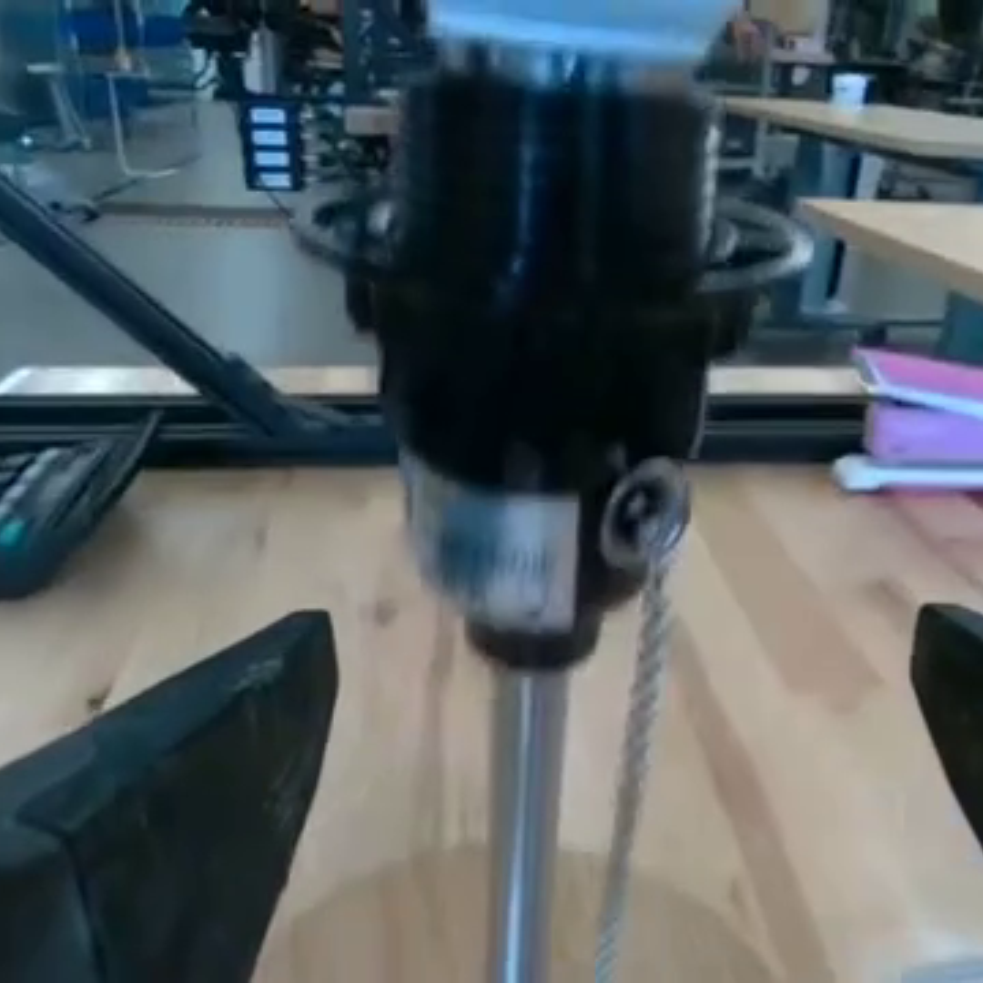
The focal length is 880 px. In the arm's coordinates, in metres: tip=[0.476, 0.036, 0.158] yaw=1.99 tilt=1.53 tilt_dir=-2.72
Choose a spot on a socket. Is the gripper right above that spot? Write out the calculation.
Socket: pixel (547, 285)
Where the gripper would land: (635, 641)
Gap right in the image ~ -0.012 m
Gap up in the image ~ -0.010 m (as if seen from straight overhead; perspective puts the point's pixel above the landing spot)
Image right, in the arm's axes = (cos(yaw), sin(yaw)) = (cos(1.99), sin(1.99)) = (-0.407, 0.913)
Image up, in the arm's axes = (-sin(yaw), cos(yaw)) = (-0.913, -0.407)
Move = gap right * image right + gap up * image up = -0.012 * (-0.407, 0.913) + (-0.010) * (-0.913, -0.407) = (0.014, -0.007) m
New position = tip + move = (0.476, 0.036) + (0.014, -0.007) = (0.490, 0.029) m
Length of the move = sqrt(0.014**2 + (-0.007)**2) = 0.016 m
Lined up (within 0.02 m)? 0.016 < 0.02, so yes
